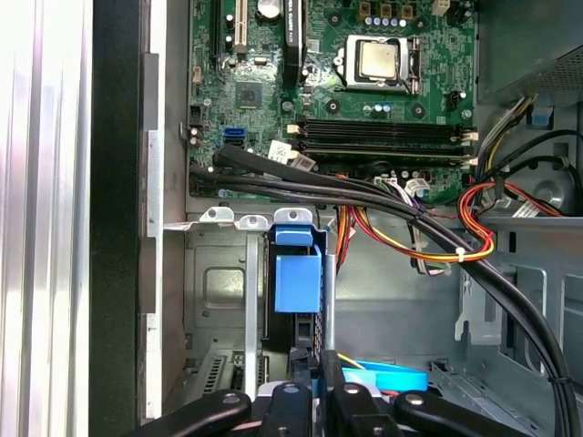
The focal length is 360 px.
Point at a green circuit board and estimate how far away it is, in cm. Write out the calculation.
Position in the image: (219, 106)
Endpoints: (190, 83), (473, 83)
Size in pixels = 473 − 190 = 283 px
True size ≈ 24.6 cm
Distance from the camera = focal length × true size ÷ size in pixels = 360 × 24.6 ÷ 283 = 31.3 cm
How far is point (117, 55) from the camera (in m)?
0.141
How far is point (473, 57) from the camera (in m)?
0.318
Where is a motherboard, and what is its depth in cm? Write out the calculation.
Position in the image: (355, 88)
Endpoints: (189, 100), (473, 100)
Size in pixels = 473 − 189 = 284 px
True size ≈ 24.7 cm
Distance from the camera = focal length × true size ÷ size in pixels = 360 × 24.7 ÷ 284 = 31.3 cm
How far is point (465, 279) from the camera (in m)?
0.273
